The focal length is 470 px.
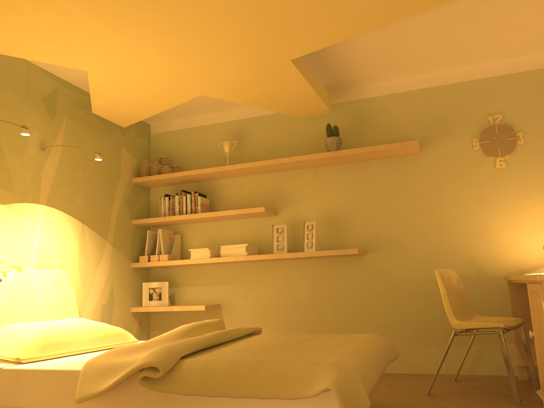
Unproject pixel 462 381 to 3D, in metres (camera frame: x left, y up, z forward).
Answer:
(-1.35, -1.25, 3.33)

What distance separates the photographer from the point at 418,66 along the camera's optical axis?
378cm

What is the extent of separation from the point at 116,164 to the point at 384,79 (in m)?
2.48

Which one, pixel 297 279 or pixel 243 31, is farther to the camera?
pixel 297 279

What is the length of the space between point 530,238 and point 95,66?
331 centimetres

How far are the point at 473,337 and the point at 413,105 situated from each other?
1.89 m

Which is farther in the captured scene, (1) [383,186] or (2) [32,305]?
(1) [383,186]

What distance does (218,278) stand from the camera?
14.3 ft

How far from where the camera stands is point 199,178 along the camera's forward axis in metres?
4.43

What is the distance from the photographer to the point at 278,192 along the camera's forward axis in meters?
4.27

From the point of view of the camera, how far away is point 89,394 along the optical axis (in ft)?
6.38

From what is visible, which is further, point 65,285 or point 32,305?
point 65,285

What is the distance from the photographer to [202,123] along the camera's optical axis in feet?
15.2

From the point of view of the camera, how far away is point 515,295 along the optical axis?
11.0 ft

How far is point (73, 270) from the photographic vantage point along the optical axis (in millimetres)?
3643

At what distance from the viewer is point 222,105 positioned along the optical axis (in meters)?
4.42

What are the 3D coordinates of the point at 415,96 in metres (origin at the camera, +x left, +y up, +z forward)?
(-1.21, 0.90, 3.97)

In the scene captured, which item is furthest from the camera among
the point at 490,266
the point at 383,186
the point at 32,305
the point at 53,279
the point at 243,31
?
the point at 383,186

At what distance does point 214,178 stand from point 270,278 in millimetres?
1079

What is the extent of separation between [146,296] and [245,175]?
1425 millimetres

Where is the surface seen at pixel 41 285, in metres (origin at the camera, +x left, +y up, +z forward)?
(1.57, -0.55, 3.20)

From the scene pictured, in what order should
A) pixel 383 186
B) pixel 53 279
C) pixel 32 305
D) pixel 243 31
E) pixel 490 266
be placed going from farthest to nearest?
pixel 383 186 → pixel 490 266 → pixel 53 279 → pixel 32 305 → pixel 243 31

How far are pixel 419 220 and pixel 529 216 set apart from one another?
31.0 inches
